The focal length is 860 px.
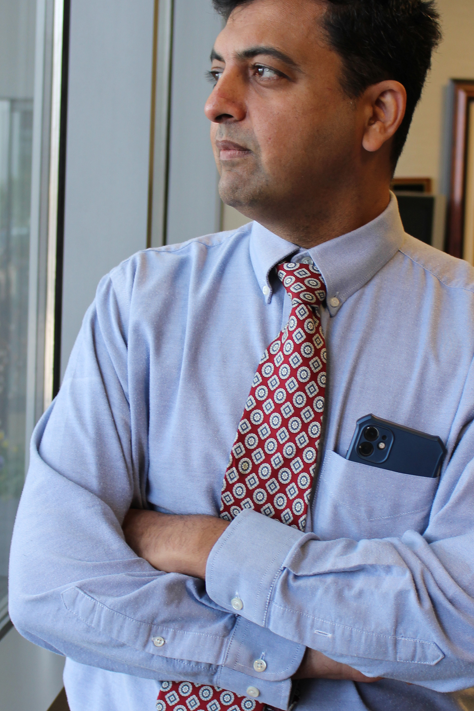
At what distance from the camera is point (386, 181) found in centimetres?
132

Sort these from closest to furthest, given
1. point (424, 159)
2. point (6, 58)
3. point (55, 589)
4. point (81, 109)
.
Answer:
point (55, 589), point (6, 58), point (81, 109), point (424, 159)

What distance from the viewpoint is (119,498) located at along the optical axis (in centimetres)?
112

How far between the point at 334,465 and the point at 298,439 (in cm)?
6

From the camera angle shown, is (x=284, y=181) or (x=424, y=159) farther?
(x=424, y=159)

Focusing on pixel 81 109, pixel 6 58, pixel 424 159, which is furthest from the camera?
pixel 424 159

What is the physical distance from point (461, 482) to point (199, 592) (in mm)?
354

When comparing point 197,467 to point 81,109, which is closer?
point 197,467

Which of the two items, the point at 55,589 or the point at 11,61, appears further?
the point at 11,61

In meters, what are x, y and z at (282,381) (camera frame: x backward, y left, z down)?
(-1.12, -0.06, 0.03)

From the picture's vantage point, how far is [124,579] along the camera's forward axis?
40.3 inches

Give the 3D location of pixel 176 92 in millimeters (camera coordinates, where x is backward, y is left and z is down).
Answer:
(-3096, 214, -942)

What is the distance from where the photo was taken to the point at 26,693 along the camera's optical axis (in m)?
1.42

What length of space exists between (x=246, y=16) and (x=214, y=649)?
851mm

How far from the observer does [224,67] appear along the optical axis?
48.0 inches

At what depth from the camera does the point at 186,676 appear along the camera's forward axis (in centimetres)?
102

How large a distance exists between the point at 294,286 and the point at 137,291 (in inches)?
8.8

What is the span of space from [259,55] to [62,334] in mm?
841

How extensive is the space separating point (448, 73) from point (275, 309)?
3.46 m

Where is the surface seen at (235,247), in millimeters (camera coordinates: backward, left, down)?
(-1272, 2, -159)

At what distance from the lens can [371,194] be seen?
1.27m

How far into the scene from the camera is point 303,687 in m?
1.07

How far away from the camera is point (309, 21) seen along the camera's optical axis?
1195mm
